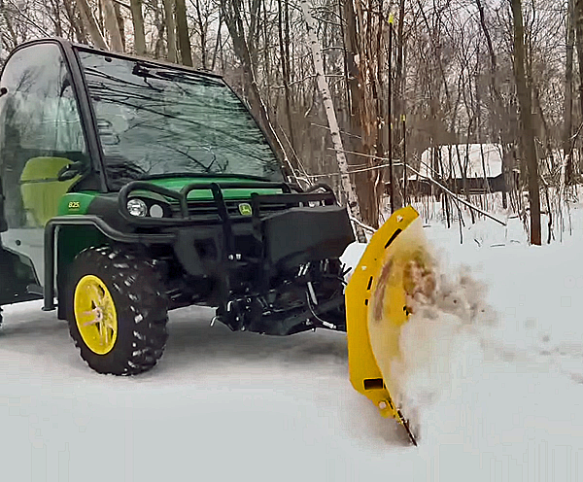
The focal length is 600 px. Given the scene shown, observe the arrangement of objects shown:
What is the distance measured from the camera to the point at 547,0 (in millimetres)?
18719

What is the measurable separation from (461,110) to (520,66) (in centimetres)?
1606

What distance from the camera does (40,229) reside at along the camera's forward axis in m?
3.64

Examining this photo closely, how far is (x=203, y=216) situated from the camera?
317 centimetres

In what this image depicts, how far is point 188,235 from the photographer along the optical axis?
9.92 feet

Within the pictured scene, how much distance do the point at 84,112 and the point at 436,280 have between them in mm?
2199

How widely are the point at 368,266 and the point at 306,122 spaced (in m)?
18.4

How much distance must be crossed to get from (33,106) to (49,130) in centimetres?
25

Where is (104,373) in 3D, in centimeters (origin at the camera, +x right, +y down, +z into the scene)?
(-96, 68, 307)

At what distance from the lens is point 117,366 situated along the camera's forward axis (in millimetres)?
3014

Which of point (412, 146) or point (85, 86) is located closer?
point (85, 86)

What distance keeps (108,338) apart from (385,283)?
4.89 ft

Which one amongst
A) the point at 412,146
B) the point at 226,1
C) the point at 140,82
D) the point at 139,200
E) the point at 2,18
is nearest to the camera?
the point at 139,200

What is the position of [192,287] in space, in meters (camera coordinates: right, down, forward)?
(-0.54, 0.25, 3.28)

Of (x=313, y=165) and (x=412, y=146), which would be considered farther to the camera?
(x=313, y=165)

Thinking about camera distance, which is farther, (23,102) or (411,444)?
(23,102)

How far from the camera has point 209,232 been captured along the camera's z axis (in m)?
3.09

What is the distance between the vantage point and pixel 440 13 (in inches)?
579

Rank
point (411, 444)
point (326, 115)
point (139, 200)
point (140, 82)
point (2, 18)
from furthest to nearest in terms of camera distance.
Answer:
point (2, 18)
point (326, 115)
point (140, 82)
point (139, 200)
point (411, 444)

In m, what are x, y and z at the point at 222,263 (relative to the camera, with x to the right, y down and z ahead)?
(-0.35, 0.12, 3.08)

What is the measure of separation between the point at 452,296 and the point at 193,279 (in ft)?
5.15

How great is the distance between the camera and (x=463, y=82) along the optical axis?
19.7 metres

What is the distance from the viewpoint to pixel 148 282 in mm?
3018
